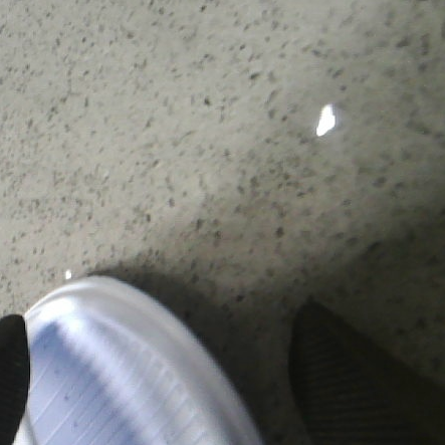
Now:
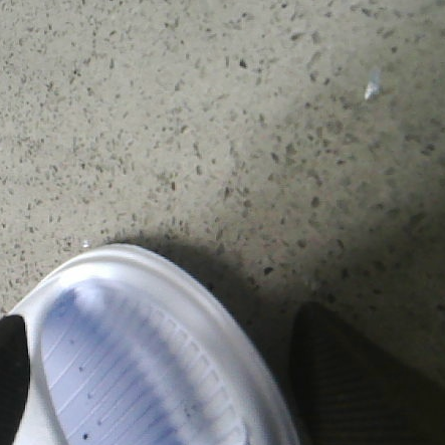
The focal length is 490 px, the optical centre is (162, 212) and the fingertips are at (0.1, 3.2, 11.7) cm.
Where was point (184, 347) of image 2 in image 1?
[159, 377]
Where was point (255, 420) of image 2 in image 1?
out of view
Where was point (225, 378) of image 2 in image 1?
[198, 407]
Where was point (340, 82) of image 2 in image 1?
[296, 119]
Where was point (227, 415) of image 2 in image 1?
[201, 443]
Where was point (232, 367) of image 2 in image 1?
[204, 396]
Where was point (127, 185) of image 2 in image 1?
[105, 217]
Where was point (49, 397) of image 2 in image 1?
[33, 431]
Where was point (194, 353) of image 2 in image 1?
[168, 384]
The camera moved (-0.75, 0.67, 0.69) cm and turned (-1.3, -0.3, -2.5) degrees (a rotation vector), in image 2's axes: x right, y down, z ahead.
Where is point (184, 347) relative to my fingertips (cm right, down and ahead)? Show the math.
Match in image 1: (159, 377)
Lens distortion: small
With the camera's turn undone = (159, 377) rotated by (1.3, 0.3, 2.5) degrees = (155, 364)
Parallax in x = 155 - 184 = -29 px
Pixels from centre = 155 - 162 = -7 px
Depth = (focal length · move right - pixels from centre · move ahead) / parallax = (490 · (-0.75) - (-7) · 0.69) / (-29) = (-367.5 - (-4.83)) / (-29) = -362.67 / (-29) = 12.5 cm
Right of the camera = (x - centre x) · depth / focal length = (184 - 162) · 12.5 / 490 = 0.6 cm
Down from the camera = (y - centre y) · depth / focal length = (347 - 212) · 12.5 / 490 = 3.4 cm
Offset = (right, down, depth) - fingertips = (0.6, 3.4, 12.5) - (0.1, 3.2, 11.7) = (0.5, 0.2, 0.8) cm
If I closed now, would that point be between the fingertips? maybe
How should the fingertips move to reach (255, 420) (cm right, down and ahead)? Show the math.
Match in image 1: out of view, so can't triangulate
Depth ≈ 10.7 cm
Right of the camera = (x - centre x) · depth / focal length = (255 - 162) · 10.7 / 490 = 2.0 cm
Down from the camera = (y - centre y) · depth / focal length = (420 - 212) · 10.7 / 490 = 4.5 cm
Offset = (right, down, depth) - fingertips = (2.0, 4.5, 10.7) - (0.1, 3.2, 11.7) = (1.9, 1.3, -1.0) cm
If I closed now, would that point be between the fingertips? yes
